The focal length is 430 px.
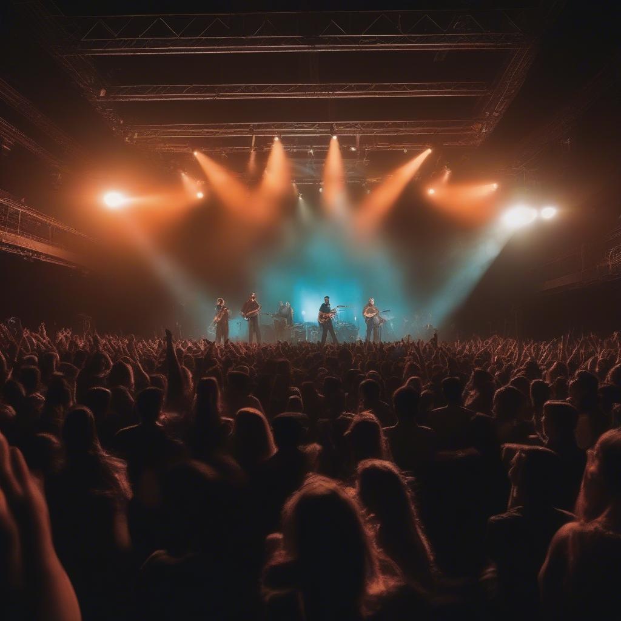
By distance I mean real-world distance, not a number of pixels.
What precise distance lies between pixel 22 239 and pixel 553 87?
17.0 m

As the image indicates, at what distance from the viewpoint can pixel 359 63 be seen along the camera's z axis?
495 inches

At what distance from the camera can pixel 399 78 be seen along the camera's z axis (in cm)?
1329

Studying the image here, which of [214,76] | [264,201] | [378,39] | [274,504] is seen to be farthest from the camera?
[264,201]

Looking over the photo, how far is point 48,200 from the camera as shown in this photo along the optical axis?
1739 cm

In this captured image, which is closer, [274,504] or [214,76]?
[274,504]

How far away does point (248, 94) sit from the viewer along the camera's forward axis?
12.7 m

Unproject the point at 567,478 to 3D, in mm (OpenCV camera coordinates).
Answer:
(1363, 888, 2275)

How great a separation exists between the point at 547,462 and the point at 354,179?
19.4 m

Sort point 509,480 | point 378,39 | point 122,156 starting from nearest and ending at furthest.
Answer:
1. point 509,480
2. point 378,39
3. point 122,156

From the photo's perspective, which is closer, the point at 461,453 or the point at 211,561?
the point at 211,561

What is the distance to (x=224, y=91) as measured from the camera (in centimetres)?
1283

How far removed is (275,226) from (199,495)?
25.3m

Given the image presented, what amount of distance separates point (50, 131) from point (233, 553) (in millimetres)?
16060

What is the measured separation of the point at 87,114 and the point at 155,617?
688 inches

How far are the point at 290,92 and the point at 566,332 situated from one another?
47.1 ft

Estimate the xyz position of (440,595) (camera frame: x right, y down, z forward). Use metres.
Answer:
(0.40, 0.88, 1.33)

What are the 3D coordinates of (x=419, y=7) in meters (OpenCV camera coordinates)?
(2.51, -6.94, 9.85)

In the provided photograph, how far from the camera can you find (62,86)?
13.3 meters

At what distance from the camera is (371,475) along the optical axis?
143 cm

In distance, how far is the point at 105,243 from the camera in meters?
20.3

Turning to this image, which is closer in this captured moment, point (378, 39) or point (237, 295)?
point (378, 39)

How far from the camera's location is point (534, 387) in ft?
12.8
